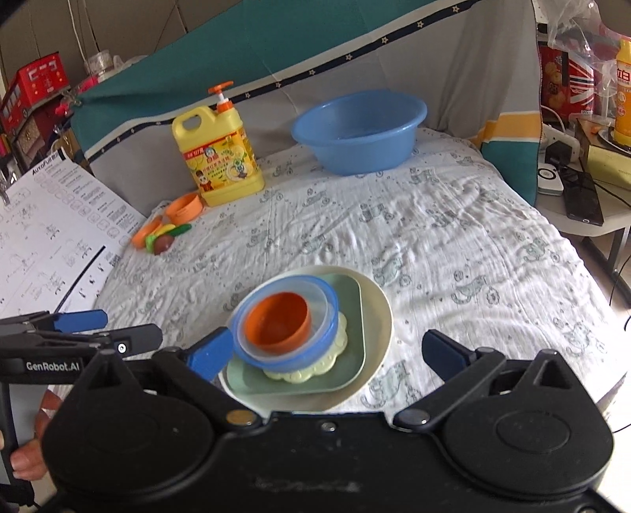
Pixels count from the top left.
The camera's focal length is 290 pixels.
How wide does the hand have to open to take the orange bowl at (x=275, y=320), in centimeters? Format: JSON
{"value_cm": 6.5}
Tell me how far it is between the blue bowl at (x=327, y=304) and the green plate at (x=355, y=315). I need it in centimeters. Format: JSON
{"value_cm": 4.1}
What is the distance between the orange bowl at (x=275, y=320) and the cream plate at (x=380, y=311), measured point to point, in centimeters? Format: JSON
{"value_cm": 10.3}
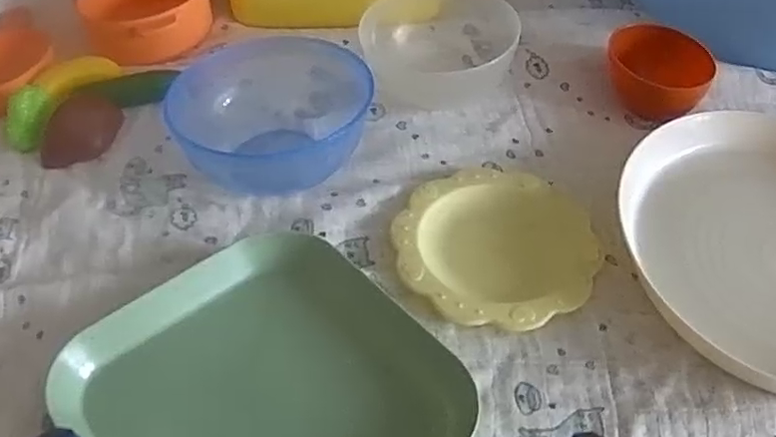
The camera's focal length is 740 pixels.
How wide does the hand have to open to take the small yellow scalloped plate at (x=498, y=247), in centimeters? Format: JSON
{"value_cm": 10.0}
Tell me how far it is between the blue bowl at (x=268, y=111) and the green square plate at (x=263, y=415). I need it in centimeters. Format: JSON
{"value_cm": 19.1}
